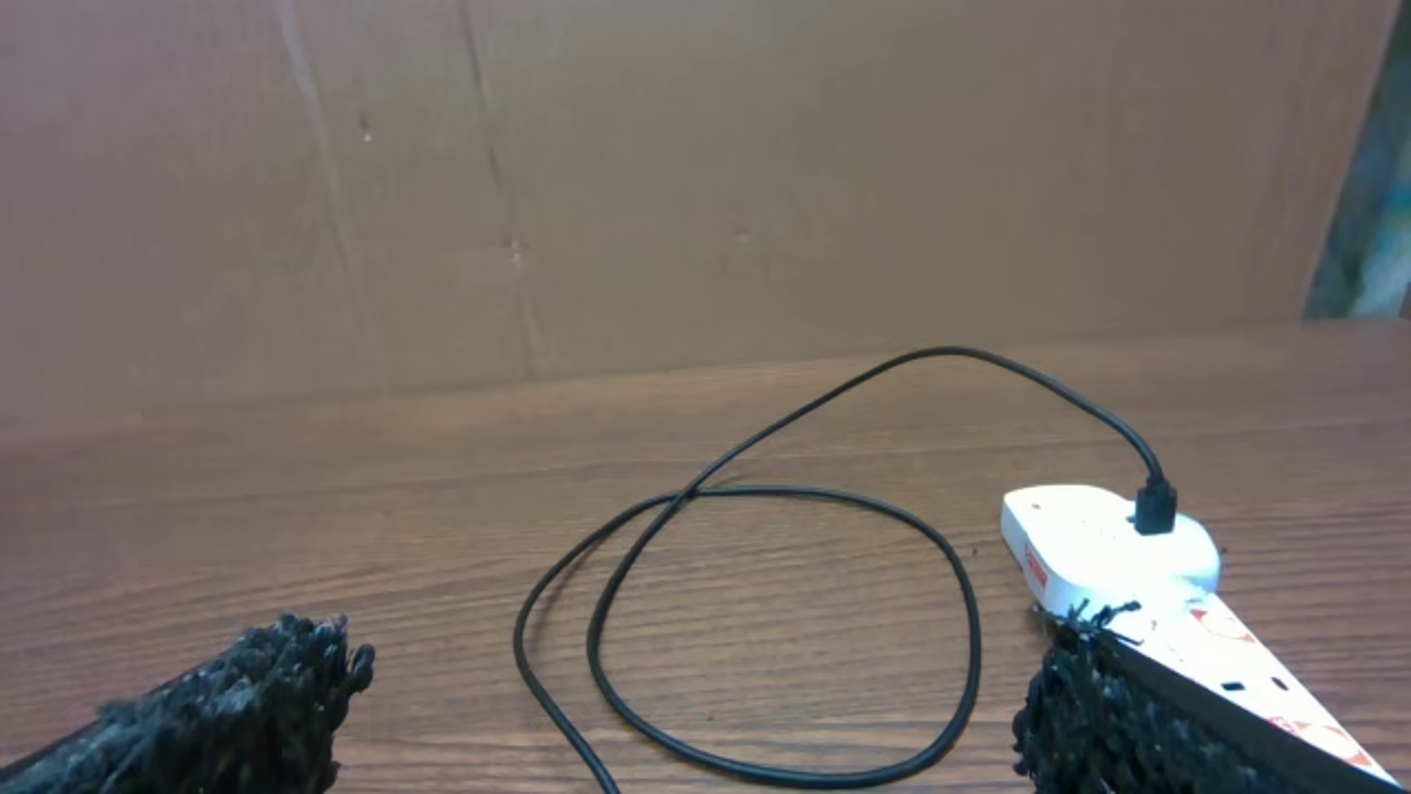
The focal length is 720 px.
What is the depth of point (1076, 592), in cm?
28.9
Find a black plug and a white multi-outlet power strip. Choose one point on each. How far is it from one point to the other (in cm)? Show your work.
Black plug: pixel (1154, 521), depth ~ 29.2 cm
White multi-outlet power strip: pixel (1099, 565), depth ~ 28.8 cm
Offset in the image plane ~ 3.0 cm
Depth offset = 29.2 - 28.8 = 0.4 cm
Straight-line distance = sqrt(offset in the image plane**2 + depth offset**2) = sqrt(3.0**2 + 0.4**2) = 3.0 cm
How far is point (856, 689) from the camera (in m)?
0.31
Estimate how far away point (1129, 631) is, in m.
0.28
